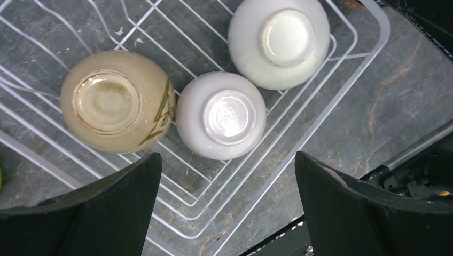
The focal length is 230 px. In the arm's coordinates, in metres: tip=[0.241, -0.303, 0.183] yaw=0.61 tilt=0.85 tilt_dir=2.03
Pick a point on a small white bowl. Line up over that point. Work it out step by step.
Small white bowl: pixel (220, 106)
Where the gripper would land: (212, 142)
Error right in the image: about 0.009 m
Error up in the image: about 0.038 m
Image right, in the arm's axes = (cos(yaw), sin(yaw)) = (cos(0.61), sin(0.61)) = (0.820, 0.573)
Image up, in the arm's axes = (-sin(yaw), cos(yaw)) = (-0.573, 0.820)
Move = error right * image right + error up * image up = 0.009 * (0.820, 0.573) + 0.038 * (-0.573, 0.820) = (-0.014, 0.036) m
Goal = tip + move = (0.241, -0.303) + (-0.014, 0.036) = (0.227, -0.267) m
Length of the move = sqrt((-0.014)^2 + 0.036^2) = 0.039 m
Lined up to begin with (within 0.02 m)? 0.039 >= 0.02, so no
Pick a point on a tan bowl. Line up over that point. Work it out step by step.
Tan bowl: pixel (118, 101)
Where the gripper would land: (212, 142)
Error right in the image: about -0.088 m
Error up in the image: about 0.042 m
Image right, in the arm's axes = (cos(yaw), sin(yaw)) = (cos(0.61), sin(0.61)) = (0.820, 0.573)
Image up, in the arm's axes = (-sin(yaw), cos(yaw)) = (-0.573, 0.820)
Move = error right * image right + error up * image up = -0.088 * (0.820, 0.573) + 0.042 * (-0.573, 0.820) = (-0.096, -0.016) m
Goal = tip + move = (0.241, -0.303) + (-0.096, -0.016) = (0.145, -0.319) m
Length of the move = sqrt((-0.096)^2 + (-0.016)^2) = 0.097 m
Lined up to begin with (within 0.02 m)? 0.097 >= 0.02, so no
